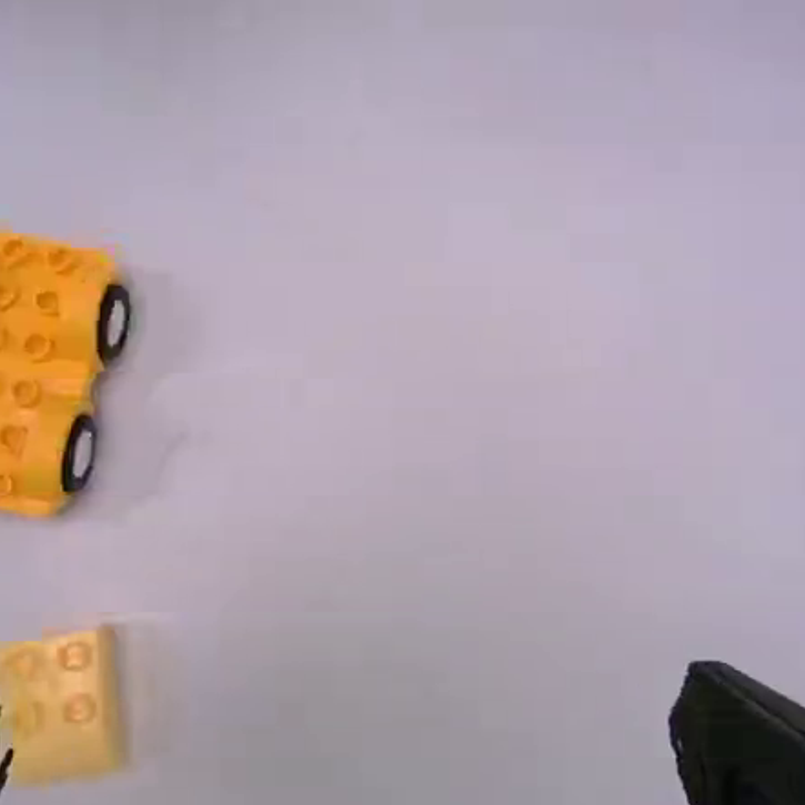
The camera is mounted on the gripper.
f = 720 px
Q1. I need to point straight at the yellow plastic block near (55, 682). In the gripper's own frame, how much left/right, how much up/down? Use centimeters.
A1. Left by 8.9 centimeters, then down by 9.0 centimeters.

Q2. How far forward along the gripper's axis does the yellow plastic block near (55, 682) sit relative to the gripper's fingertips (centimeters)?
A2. 9.7 centimeters.

